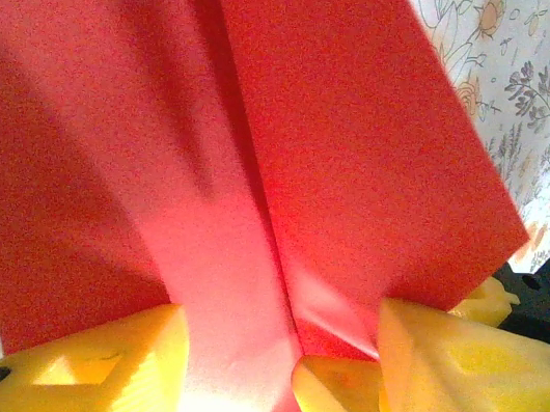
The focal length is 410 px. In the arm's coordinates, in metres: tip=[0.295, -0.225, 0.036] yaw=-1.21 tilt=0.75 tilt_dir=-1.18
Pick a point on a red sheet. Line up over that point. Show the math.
Red sheet: pixel (120, 200)
Spot straight below the gripper: (233, 281)
Offset right in the picture ≈ -0.025 m
Offset up in the picture ≈ 0.034 m
Picture right, in the arm's axes = (cos(yaw), sin(yaw)) = (cos(-1.21), sin(-1.21)) = (0.353, -0.936)
Picture up, in the arm's axes = (-sin(yaw), cos(yaw)) = (0.936, 0.353)
Move = offset right × picture right + offset up × picture up = -0.025 × (0.353, -0.936) + 0.034 × (0.936, 0.353) = (0.023, 0.035) m
New position = tip + move = (0.295, -0.225) + (0.023, 0.035) = (0.318, -0.190) m
Length of the move = √(0.023² + 0.035²) = 0.042 m
Already lined up (within 0.02 m)? 0.042 ≥ 0.02, so no
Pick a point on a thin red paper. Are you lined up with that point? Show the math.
Thin red paper: pixel (390, 203)
Spot straight below the gripper: (233, 281)
Offset right in the picture ≈ 0.017 m
Offset up in the picture ≈ 0.030 m
Picture right, in the arm's axes = (cos(yaw), sin(yaw)) = (cos(-1.21), sin(-1.21)) = (0.353, -0.936)
Picture up, in the arm's axes = (-sin(yaw), cos(yaw)) = (0.936, 0.353)
Move = offset right × picture right + offset up × picture up = 0.017 × (0.353, -0.936) + 0.030 × (0.936, 0.353) = (0.034, -0.005) m
New position = tip + move = (0.295, -0.225) + (0.034, -0.005) = (0.329, -0.230) m
Length of the move = √(0.034² + (-0.005)²) = 0.034 m
Lined up (within 0.02 m)? 0.034 ≥ 0.02, so no
